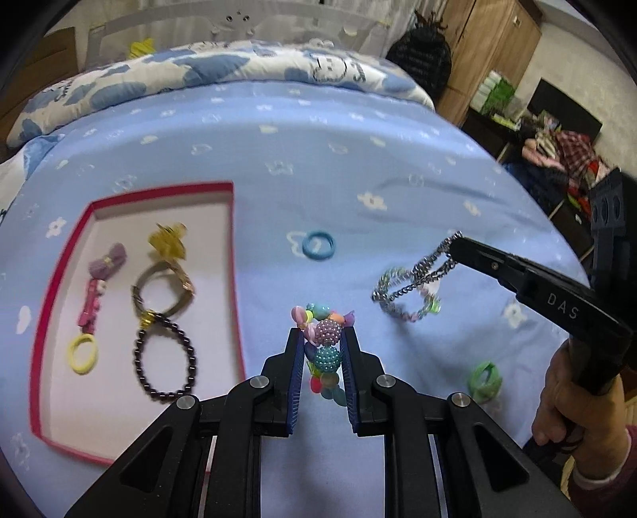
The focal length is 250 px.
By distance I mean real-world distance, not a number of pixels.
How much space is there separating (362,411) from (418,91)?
138.3 cm

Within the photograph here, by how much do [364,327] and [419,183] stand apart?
1.056 feet

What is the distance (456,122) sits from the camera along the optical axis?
162.3cm

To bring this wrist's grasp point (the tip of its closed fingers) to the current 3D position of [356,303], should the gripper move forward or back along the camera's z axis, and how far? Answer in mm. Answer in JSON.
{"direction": "forward", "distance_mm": 95}

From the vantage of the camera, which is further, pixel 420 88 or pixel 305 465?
pixel 420 88

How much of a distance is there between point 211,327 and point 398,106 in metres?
1.049

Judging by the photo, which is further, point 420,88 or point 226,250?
point 420,88

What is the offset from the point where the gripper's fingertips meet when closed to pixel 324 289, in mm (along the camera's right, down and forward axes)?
(2, -20, 99)

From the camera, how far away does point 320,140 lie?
1.376 ft

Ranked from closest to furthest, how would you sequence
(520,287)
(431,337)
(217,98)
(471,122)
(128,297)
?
(520,287)
(128,297)
(431,337)
(217,98)
(471,122)

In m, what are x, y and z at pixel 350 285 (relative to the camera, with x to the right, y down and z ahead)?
(0.028, 0.012, 0.238)

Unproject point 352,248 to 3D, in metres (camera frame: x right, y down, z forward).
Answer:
(0.034, -0.028, 0.270)

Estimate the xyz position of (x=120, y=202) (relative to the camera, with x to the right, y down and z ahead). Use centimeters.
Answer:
(-25.2, -8.8, 22.1)

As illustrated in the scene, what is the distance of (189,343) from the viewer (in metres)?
0.163

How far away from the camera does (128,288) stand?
0.587ft

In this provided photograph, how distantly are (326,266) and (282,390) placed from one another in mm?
178

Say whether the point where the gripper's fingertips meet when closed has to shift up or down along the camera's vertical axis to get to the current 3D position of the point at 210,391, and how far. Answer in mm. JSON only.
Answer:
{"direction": "down", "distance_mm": 50}

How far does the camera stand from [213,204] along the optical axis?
26.5 centimetres

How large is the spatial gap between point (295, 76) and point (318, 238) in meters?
0.818

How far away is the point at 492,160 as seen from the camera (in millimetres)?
704

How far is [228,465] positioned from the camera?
1.63 inches

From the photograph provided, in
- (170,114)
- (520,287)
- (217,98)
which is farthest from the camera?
(217,98)

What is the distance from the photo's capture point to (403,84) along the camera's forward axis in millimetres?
881

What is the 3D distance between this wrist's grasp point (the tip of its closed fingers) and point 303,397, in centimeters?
6.6

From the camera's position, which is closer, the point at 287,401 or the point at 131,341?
the point at 287,401

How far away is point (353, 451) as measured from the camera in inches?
5.68

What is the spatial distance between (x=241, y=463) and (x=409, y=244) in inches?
11.65
